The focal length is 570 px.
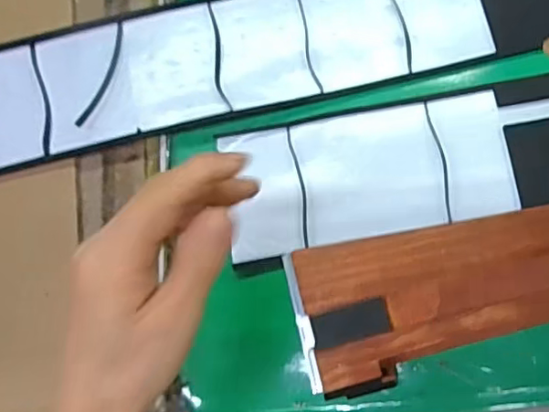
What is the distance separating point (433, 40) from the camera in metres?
0.41

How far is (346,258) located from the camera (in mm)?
323

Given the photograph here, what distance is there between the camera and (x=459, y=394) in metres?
0.35

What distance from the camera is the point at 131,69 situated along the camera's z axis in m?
0.44

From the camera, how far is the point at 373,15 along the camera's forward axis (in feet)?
1.38

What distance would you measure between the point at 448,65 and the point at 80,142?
0.866ft

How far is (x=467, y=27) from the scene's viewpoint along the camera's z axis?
401 millimetres

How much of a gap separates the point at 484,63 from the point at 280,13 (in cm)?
15.3

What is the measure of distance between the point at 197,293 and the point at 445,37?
0.884 feet

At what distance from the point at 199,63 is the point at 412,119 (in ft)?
0.52

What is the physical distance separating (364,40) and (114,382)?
0.939ft

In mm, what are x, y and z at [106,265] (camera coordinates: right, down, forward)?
(-60, 23, 239)

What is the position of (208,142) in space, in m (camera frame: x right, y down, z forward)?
(-0.040, -0.043, 0.419)

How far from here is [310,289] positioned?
323mm

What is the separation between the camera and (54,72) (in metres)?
0.45

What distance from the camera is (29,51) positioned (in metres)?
0.47

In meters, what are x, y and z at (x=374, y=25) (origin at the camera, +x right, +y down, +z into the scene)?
(0.076, -0.132, 0.417)
